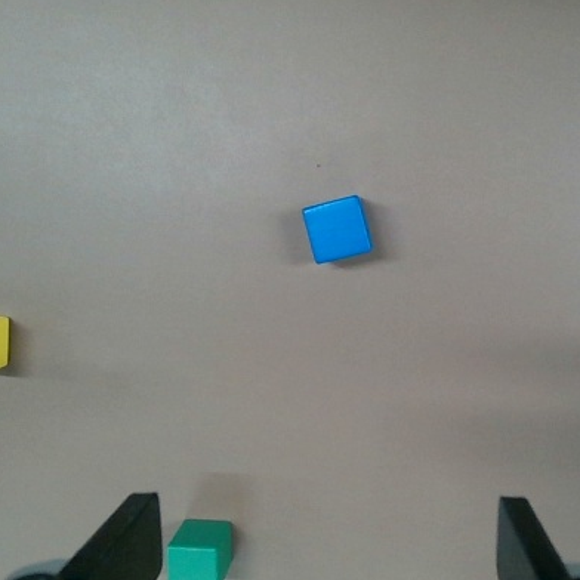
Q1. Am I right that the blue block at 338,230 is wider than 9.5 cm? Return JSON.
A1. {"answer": false}

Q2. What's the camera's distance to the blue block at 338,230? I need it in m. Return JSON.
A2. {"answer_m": 0.489}

